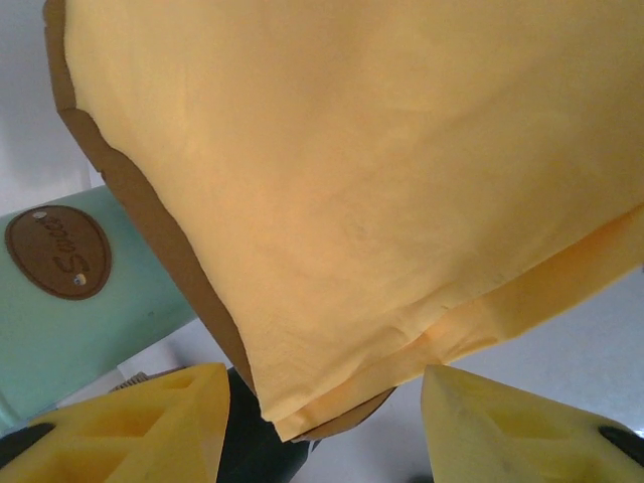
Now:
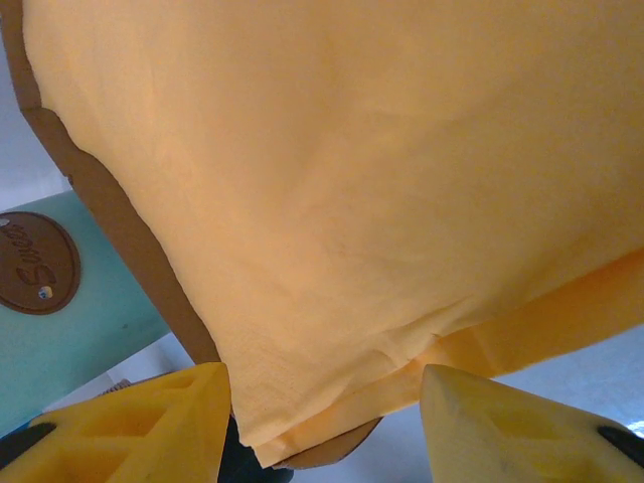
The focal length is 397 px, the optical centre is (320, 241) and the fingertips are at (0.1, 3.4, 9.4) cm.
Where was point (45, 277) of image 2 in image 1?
[79, 265]
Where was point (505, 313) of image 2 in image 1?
[507, 282]
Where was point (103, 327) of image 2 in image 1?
[131, 313]
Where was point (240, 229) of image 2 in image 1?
[264, 219]
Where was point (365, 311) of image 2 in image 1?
[381, 290]
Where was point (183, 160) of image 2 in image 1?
[211, 156]
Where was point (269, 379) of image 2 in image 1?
[289, 358]
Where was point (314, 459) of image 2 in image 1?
[331, 428]
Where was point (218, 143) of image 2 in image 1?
[245, 140]
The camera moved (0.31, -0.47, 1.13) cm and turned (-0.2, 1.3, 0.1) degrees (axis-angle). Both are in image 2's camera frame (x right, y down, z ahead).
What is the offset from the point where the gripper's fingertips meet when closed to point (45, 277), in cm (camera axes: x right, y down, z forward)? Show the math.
Match in image 1: (79, 265)
Lens distortion: small
Corrected for the turn = (79, 265) rotated by (0.2, -1.3, -0.1) degrees = (67, 264)
Parallax in x = 67 - 45 = 22 px
Pixels from centre = 67 - 320 = -253 px
Depth = (focal length × move right - pixels from centre × move ahead) / parallax = (397 × 0.31 - (-253) × 1.13) / 22 = (123.07 - (-285.89)) / 22 = 408.96 / 22 = 18.6 cm
Right of the camera = (x - centre x) × depth / focal length = (45 - 320) × 18.6 / 397 = -12.9 cm
Down from the camera = (y - centre y) × depth / focal length = (277 - 241) × 18.6 / 397 = 1.7 cm
Offset = (right, down, depth) - fingertips = (-12.9, 1.7, 18.6) - (0.1, 3.4, 9.4) = (-13.0, -1.7, 9.2) cm
Is that point where the fingertips would close? no
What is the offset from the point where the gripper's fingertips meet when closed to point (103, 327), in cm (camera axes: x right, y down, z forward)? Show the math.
Match in image 1: (131, 313)
Lens distortion: small
Corrected for the turn = (131, 313) rotated by (0.2, -1.3, -0.1) degrees = (120, 313)
Parallax in x = 120 - 103 = 17 px
Pixels from centre = 120 - 320 = -200 px
Depth = (focal length × move right - pixels from centre × move ahead) / parallax = (397 × 0.31 - (-200) × 1.13) / 17 = (123.07 - (-226)) / 17 = 349.07 / 17 = 20.5 cm
Right of the camera = (x - centre x) × depth / focal length = (103 - 320) × 20.5 / 397 = -11.2 cm
Down from the camera = (y - centre y) × depth / focal length = (327 - 241) × 20.5 / 397 = 4.4 cm
Offset = (right, down, depth) - fingertips = (-11.2, 4.4, 20.5) - (0.1, 3.4, 9.4) = (-11.3, 1.0, 11.1) cm
Is that point where the fingertips would close? no
